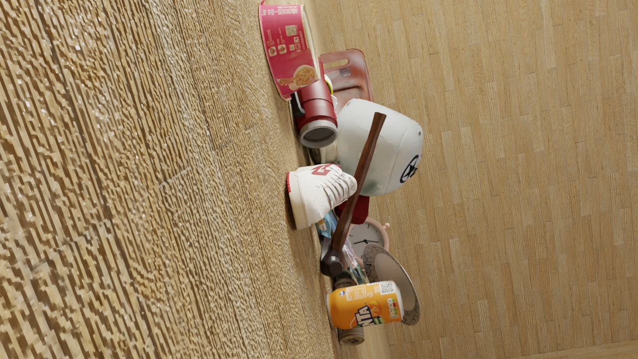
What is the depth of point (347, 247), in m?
1.058
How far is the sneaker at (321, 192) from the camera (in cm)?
78.5
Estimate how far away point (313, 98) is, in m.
0.918
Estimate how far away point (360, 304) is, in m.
0.860
